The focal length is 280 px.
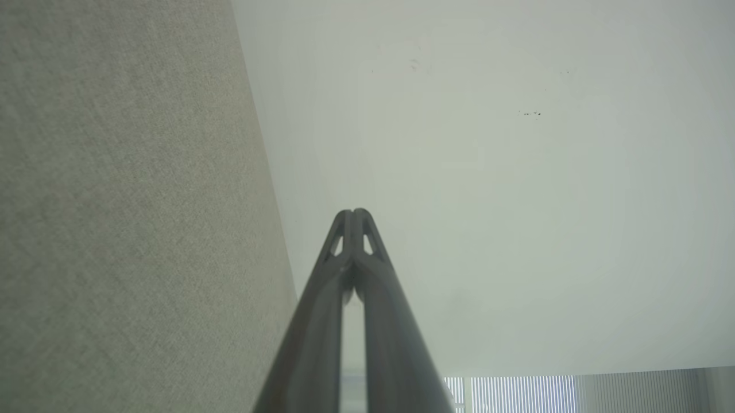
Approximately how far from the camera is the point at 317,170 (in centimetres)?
64.7

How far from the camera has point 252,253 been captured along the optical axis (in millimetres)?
330

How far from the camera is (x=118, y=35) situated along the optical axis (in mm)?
153

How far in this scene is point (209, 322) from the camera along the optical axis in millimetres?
241

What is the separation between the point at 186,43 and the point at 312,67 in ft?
1.115

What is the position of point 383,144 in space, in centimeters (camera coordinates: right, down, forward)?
(4.1, -11.7, 61.5)

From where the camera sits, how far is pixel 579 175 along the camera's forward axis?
0.665 meters

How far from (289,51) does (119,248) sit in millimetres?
465

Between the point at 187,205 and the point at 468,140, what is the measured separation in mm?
554

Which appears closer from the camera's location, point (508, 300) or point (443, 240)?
point (443, 240)

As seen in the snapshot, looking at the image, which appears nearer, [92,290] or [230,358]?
[92,290]

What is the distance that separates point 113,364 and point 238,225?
15.9 centimetres

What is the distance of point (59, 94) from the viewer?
4.84 inches

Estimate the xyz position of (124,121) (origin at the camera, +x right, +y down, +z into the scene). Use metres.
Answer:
(-0.140, -0.045, 0.158)

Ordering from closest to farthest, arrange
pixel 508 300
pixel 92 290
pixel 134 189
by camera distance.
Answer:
1. pixel 92 290
2. pixel 134 189
3. pixel 508 300

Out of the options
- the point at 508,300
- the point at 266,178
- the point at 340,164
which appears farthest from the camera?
the point at 508,300

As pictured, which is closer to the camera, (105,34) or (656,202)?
(105,34)

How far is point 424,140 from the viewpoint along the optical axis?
2.000 ft

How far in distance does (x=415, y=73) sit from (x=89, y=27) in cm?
48.9

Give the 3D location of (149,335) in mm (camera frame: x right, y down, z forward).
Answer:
(-140, 89, 176)

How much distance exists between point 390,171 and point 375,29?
0.289 metres

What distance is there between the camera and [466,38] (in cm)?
50.2

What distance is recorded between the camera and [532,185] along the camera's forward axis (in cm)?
67.9
